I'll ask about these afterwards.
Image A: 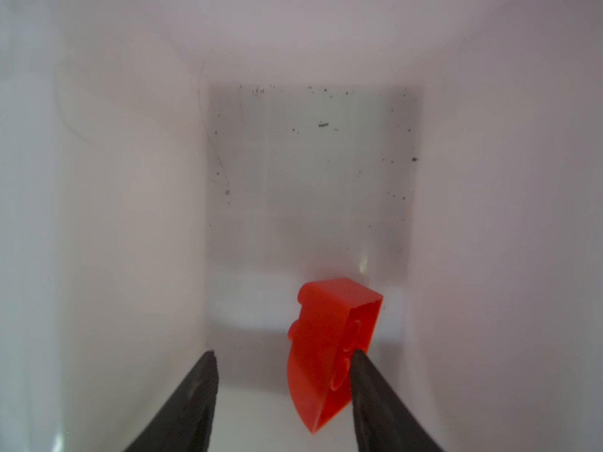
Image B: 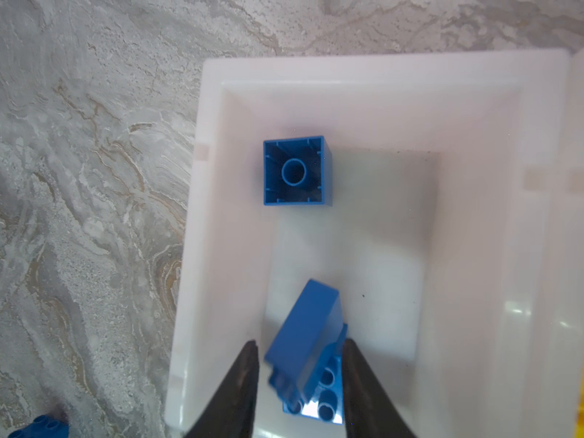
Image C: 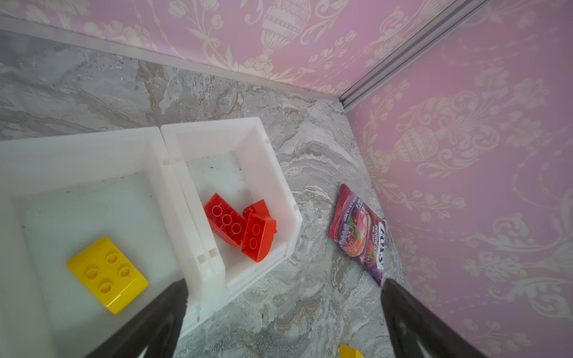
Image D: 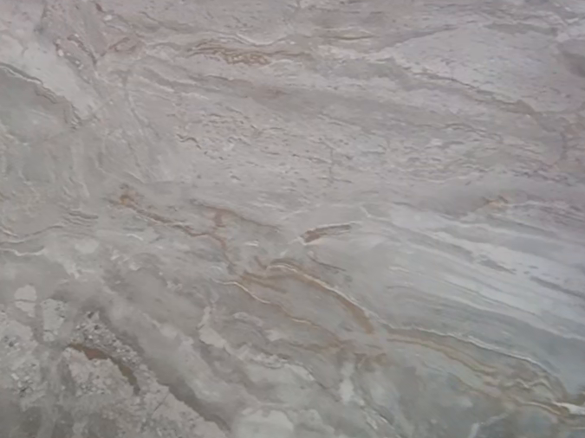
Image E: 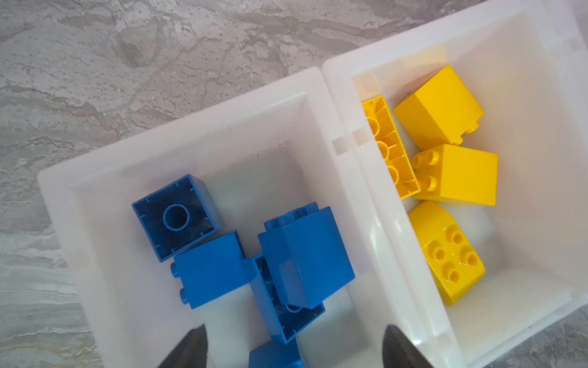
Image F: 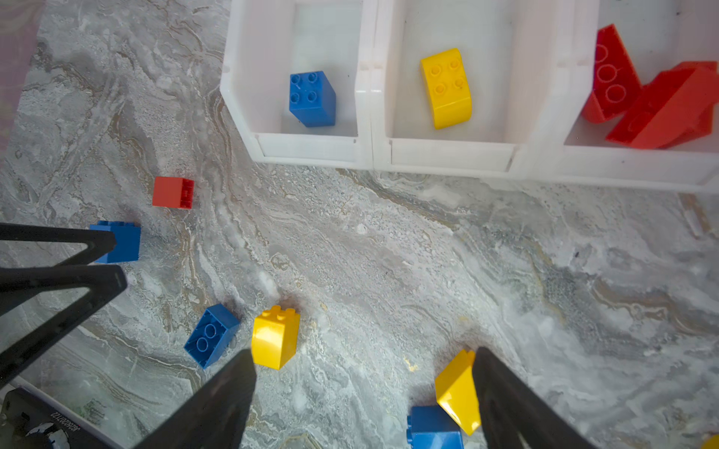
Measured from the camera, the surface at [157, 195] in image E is 145 millimeters away.
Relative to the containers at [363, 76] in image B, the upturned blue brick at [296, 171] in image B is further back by 49 millimeters.
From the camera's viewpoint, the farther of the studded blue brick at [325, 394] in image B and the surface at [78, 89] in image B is the surface at [78, 89] in image B.
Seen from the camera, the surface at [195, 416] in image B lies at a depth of 107 millimeters.
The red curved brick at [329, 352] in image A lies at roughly 94 millimeters from the camera.
